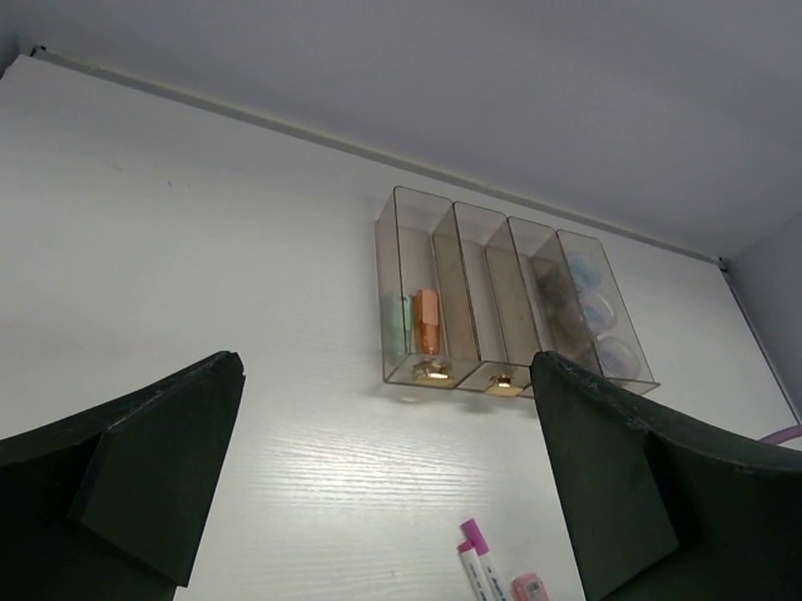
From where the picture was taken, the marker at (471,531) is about 0.43m away.
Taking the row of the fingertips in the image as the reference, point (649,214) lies above it.
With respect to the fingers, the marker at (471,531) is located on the right.
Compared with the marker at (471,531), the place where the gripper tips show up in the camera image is higher.
